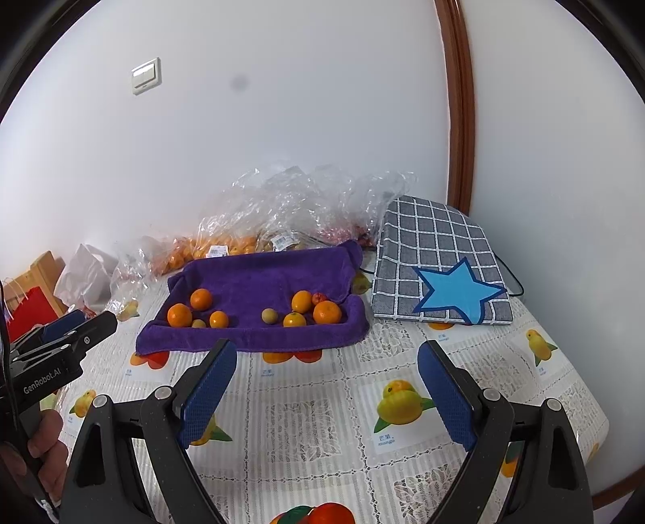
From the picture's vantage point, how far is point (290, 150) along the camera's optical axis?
0.55m

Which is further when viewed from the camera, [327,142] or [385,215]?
[327,142]

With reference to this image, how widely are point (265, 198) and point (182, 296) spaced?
11.62 inches

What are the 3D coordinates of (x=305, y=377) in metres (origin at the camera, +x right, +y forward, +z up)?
(-0.028, 0.295, -0.131)

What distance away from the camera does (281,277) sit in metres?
0.46

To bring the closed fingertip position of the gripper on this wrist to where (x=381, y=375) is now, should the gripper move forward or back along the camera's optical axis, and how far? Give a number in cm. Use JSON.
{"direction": "forward", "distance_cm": 15.7}

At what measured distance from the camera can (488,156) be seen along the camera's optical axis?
47.9 cm

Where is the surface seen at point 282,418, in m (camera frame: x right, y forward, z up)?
(-0.051, 0.247, -0.165)

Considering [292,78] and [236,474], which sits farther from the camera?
[292,78]

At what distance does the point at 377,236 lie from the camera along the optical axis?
48.5 cm

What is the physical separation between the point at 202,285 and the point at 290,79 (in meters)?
0.51

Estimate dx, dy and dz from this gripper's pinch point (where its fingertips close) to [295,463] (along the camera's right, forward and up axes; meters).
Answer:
(-0.034, 0.070, -0.159)

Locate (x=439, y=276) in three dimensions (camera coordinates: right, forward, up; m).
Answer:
(0.196, 0.402, -0.004)

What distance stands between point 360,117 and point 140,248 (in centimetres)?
62.2

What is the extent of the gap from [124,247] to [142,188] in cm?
18.0

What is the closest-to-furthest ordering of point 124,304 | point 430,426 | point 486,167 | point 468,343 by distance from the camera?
1. point 430,426
2. point 468,343
3. point 124,304
4. point 486,167

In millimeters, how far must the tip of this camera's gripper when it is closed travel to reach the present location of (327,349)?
213

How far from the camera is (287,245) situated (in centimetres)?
52.5

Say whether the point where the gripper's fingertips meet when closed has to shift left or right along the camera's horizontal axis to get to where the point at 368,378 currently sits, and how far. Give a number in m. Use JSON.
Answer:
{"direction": "right", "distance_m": 0.050}

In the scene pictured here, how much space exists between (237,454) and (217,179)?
0.59m

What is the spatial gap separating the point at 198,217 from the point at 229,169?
0.522 feet

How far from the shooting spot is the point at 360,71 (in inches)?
17.82

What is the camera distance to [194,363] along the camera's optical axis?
315 millimetres

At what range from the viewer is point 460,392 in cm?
7.2

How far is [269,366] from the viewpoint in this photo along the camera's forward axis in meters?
0.31

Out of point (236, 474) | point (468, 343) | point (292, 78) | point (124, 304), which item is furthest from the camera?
point (292, 78)
